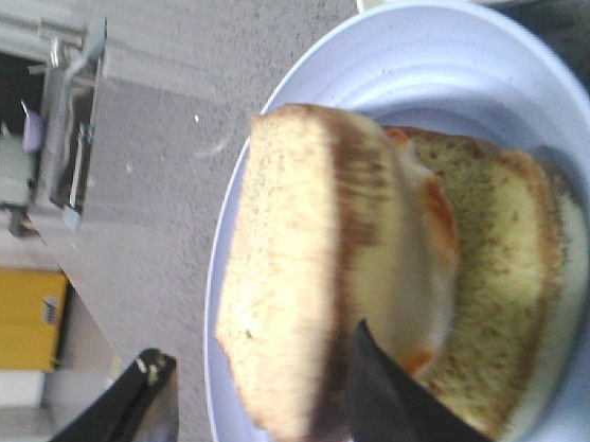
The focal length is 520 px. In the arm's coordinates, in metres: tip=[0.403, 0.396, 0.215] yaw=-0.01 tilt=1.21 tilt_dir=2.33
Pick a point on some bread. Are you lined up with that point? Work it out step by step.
Bread: pixel (343, 239)
Spot straight below the gripper: (478, 394)
Offset right in the picture ≈ 0.006 m (measured parallel to the ground, though from here the point appears left of the landing spot)
Offset up in the picture ≈ 0.037 m
Picture right, in the arm's axes = (cos(yaw), sin(yaw)) = (cos(-0.01), sin(-0.01)) = (1.000, -0.010)
Picture up, in the arm's axes = (-sin(yaw), cos(yaw)) = (0.010, 1.000)
Move = offset right × picture right + offset up × picture up = 0.006 × (1.000, -0.010) + 0.037 × (0.010, 1.000) = (0.006, 0.037) m
Target = tip + move = (0.403, 0.396) + (0.006, 0.037) = (0.409, 0.433) m
Distance to move = √(0.006² + 0.037²) = 0.037 m
Lined up (within 0.02 m)? 0.037 ≥ 0.02, so no
